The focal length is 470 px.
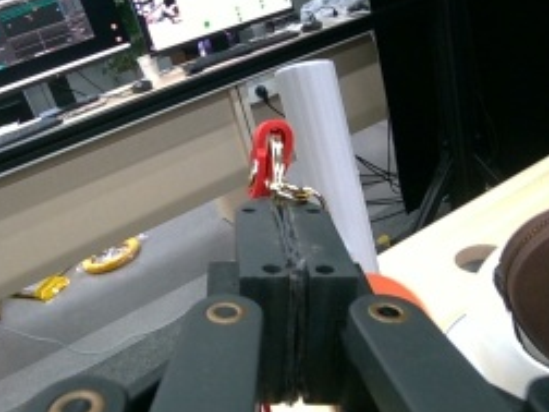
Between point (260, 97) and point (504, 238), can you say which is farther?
point (260, 97)

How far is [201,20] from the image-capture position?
1.782 meters

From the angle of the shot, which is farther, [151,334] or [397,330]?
[151,334]

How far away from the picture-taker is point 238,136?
167.7 centimetres

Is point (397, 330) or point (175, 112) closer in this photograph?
point (397, 330)

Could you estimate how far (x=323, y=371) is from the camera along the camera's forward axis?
0.086m

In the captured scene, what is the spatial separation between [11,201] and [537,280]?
4.722ft

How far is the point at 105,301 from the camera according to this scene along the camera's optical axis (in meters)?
1.879

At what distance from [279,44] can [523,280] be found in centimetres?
120.4

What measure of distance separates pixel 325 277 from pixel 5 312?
2.289m

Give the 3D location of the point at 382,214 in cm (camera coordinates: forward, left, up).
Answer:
(190.8, -42.2, -3.4)

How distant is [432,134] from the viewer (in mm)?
1496

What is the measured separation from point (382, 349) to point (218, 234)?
2.154 metres

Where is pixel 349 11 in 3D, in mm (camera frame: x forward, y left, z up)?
(1866, -291, 758)

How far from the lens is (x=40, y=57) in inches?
64.79

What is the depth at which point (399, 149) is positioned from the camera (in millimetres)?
1489

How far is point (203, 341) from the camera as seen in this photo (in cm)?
6.6

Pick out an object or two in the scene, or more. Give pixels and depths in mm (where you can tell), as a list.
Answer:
- post [330, 147]: 163 mm
- clip [271, 160]
